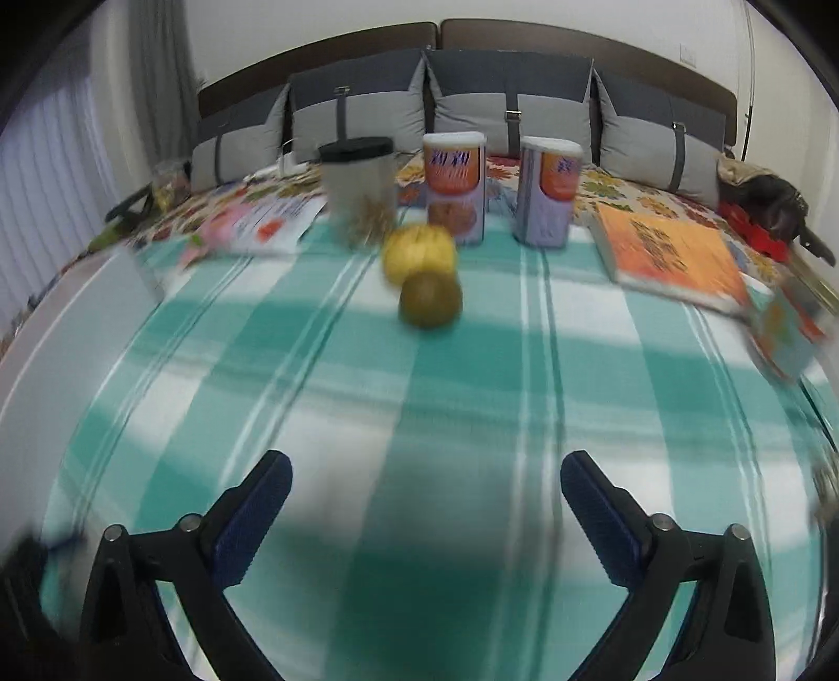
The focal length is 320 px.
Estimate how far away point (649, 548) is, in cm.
5.3
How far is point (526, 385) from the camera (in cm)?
20.2
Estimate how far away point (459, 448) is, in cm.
17.7
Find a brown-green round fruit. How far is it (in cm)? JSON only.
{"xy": [432, 296], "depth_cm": 21.5}
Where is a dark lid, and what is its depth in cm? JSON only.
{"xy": [356, 147], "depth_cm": 25.8}
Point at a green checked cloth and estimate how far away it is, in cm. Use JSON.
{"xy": [426, 549], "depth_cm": 13.9}
